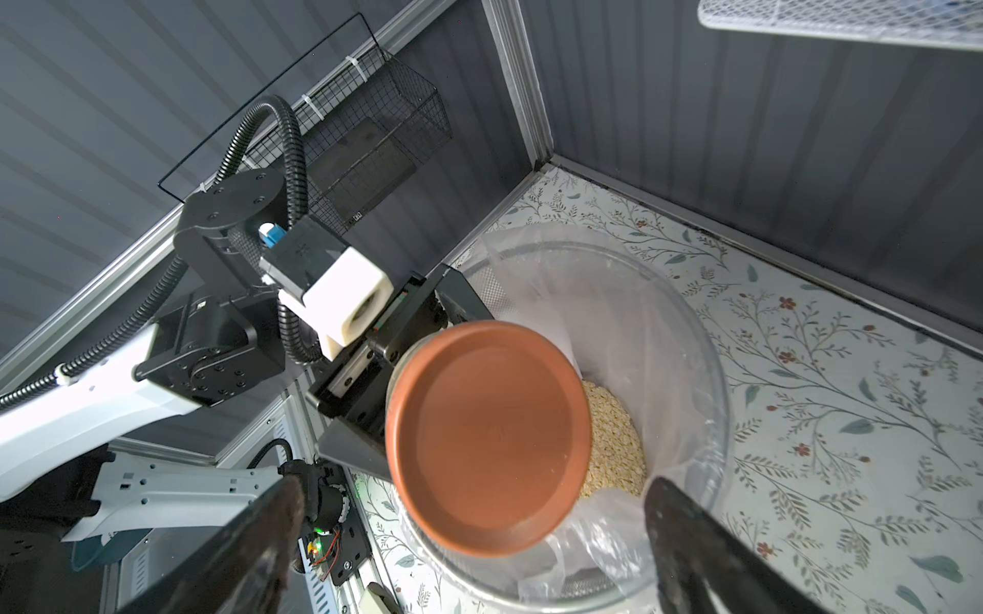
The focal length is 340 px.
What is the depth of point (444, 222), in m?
0.79
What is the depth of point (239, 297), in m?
0.23
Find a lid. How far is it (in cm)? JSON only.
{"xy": [489, 412], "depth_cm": 12.9}
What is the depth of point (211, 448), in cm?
76.0
